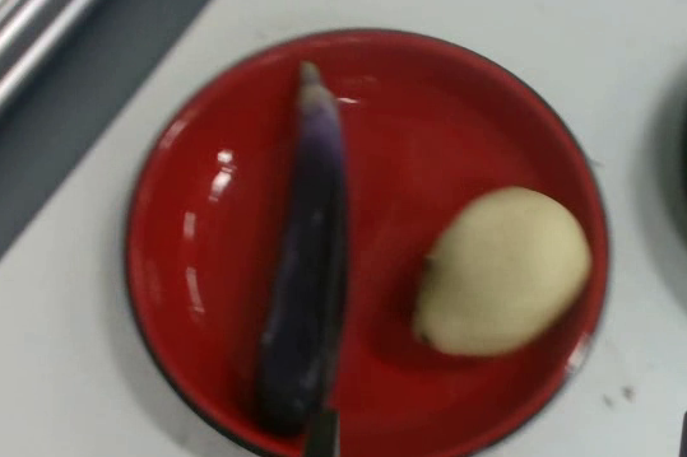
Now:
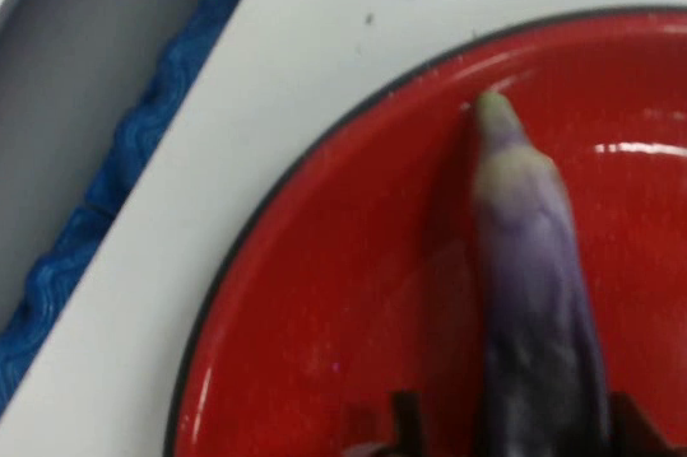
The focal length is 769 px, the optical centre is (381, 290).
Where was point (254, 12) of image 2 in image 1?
[211, 9]
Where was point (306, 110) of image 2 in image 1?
[231, 58]
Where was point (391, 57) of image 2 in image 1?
[279, 38]
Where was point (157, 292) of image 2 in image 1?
[138, 137]
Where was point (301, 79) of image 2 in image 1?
[230, 43]
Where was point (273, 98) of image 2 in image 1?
[214, 51]
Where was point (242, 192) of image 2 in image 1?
[191, 94]
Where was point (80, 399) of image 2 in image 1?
[89, 185]
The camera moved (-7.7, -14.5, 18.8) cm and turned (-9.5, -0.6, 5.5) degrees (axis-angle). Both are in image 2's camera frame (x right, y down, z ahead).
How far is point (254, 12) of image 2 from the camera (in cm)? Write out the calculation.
Match in image 1: (211, 9)
Lens distortion: small
With the camera's turn undone = (211, 9) rotated by (9.5, 0.6, -5.5) degrees = (172, -126)
Parallax in y = -126 − 12 = -138 px
Pixels from centre = -126 − 290 = -416 px
Depth = (focal length × move down − pixels from centre × move ahead) ÷ parallax = (769 × (-14.5) − (-416) × 18.8) ÷ (-138) = (-11150.5 − (-7820.8)) ÷ (-138) = -3329.7 ÷ (-138) = 24.1 cm
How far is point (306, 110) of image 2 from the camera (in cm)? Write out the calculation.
Match in image 1: (231, 58)
Lens distortion: small
With the camera's turn undone = (231, 58) rotated by (9.5, 0.6, -5.5) degrees = (200, -72)
Parallax in y = -72 − 110 = -182 px
Pixels from centre = -72 − 290 = -362 px
Depth = (focal length × move down − pixels from centre × move ahead) ÷ parallax = (769 × (-14.5) − (-362) × 18.8) ÷ (-182) = (-11150.5 − (-6805.6)) ÷ (-182) = -4344.9 ÷ (-182) = 23.9 cm
